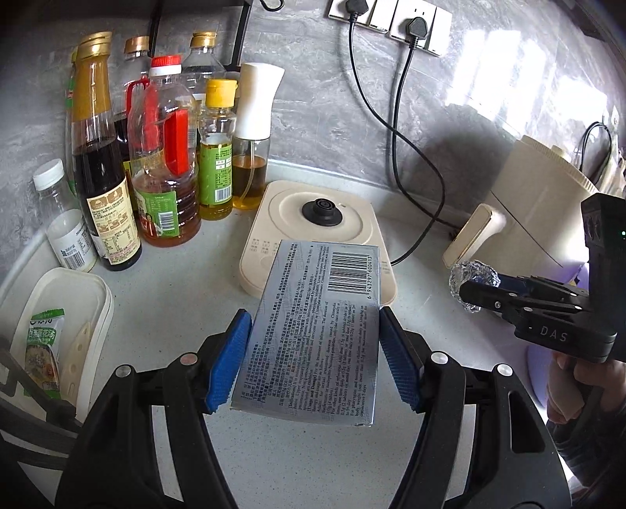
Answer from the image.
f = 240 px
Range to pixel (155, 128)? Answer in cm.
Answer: 17.3 centimetres
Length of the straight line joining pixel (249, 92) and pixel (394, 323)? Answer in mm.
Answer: 288 millimetres
